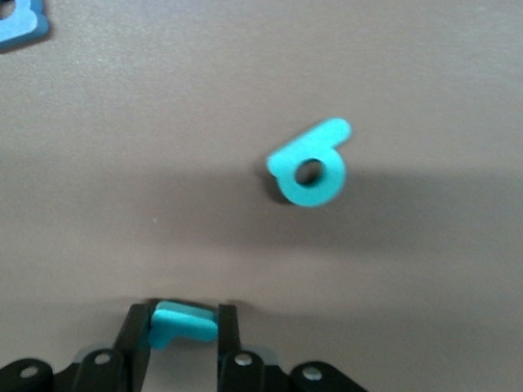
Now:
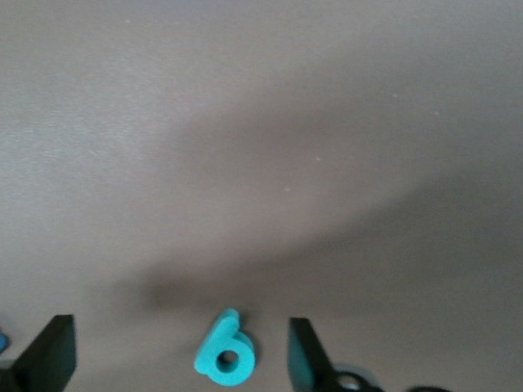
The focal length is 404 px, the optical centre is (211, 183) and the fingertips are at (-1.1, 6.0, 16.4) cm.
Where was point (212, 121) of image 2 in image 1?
out of view
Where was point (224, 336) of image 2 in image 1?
[321, 141]
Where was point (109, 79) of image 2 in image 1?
out of view
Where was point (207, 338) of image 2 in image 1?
[297, 139]
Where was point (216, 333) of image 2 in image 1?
[313, 135]
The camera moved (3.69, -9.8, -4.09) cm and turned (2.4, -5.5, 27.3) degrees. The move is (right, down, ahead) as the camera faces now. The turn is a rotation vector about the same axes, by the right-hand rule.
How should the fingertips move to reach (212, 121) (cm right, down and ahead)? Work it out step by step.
In image 1: out of view, so can't triangulate
Depth by eye ≈ 17.4 cm
Right of the camera = (x - centre x) × depth / focal length = (212 - 211) × 17.4 / 404 = 0.0 cm
Down from the camera = (y - centre y) × depth / focal length = (121 - 183) × 17.4 / 404 = -2.7 cm
Offset = (right, down, depth) - fingertips = (0.0, -2.7, 17.4) - (-1.1, 6.0, 16.4) = (1.1, -8.7, 1.0) cm
Would the fingertips close on that exact spot? no
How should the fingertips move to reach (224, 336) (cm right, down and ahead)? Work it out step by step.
In image 1: (321, 141)
Lens distortion: small
Corrected for the turn = (321, 141) rotated by (-2.4, 5.5, -27.3) degrees = (333, 101)
Shift in y = 101 - 336 = -235 px
Pixels from centre = 101 - 183 = -82 px
Depth = (focal length × move down - pixels from centre × move ahead) / shift = (404 × (-9.8) - (-82) × (-4.09)) / (-235) = (-3959.2 - 335.38) / (-235) = -4294.58 / (-235) = 18.3 cm
Right of the camera = (x - centre x) × depth / focal length = (224 - 211) × 18.3 / 404 = 0.6 cm
Down from the camera = (y - centre y) × depth / focal length = (336 - 183) × 18.3 / 404 = 6.9 cm
Offset = (right, down, depth) - fingertips = (0.6, 6.9, 18.3) - (-1.1, 6.0, 16.4) = (1.7, 0.9, 1.9) cm
Would the fingertips close on that exact spot? no
